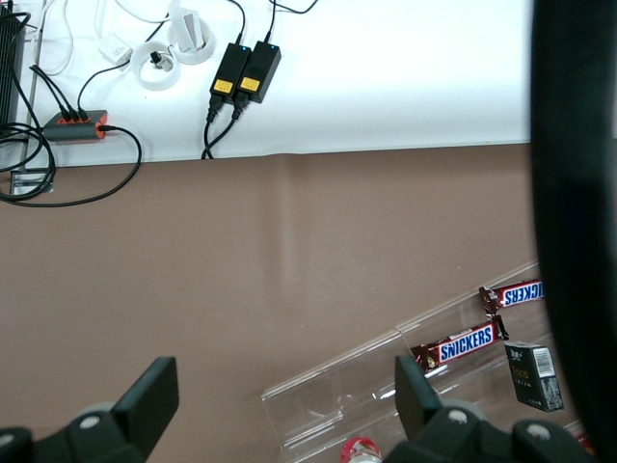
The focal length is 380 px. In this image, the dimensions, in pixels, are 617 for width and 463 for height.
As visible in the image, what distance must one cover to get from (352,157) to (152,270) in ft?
1.258

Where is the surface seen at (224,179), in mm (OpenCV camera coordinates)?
(-156, -84, 661)

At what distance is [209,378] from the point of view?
55.9 cm

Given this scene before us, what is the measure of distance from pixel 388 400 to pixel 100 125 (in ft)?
2.074

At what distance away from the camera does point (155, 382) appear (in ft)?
0.390

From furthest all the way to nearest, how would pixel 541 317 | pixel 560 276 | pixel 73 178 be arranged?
pixel 73 178 > pixel 541 317 > pixel 560 276

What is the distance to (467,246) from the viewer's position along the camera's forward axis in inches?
24.08

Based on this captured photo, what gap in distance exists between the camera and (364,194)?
65.0cm

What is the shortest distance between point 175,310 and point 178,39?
457mm

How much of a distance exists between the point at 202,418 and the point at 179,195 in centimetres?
34.8

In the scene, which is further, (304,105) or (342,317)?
(304,105)

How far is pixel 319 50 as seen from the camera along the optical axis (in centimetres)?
70.1

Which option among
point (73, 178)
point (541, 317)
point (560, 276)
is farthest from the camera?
point (73, 178)

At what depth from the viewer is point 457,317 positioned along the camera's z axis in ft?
1.895

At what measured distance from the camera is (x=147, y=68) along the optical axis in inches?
26.53

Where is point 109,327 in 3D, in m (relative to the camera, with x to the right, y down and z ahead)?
(-0.308, 0.149, 0.579)

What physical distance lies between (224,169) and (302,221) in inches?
6.72

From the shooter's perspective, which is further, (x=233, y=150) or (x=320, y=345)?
(x=233, y=150)

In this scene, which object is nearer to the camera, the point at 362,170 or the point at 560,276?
the point at 560,276

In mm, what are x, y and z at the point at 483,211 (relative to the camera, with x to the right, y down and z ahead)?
(279, -28, 633)

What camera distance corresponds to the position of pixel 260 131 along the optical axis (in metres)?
0.669

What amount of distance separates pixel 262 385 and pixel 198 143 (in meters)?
0.415

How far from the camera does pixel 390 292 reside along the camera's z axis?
591 mm
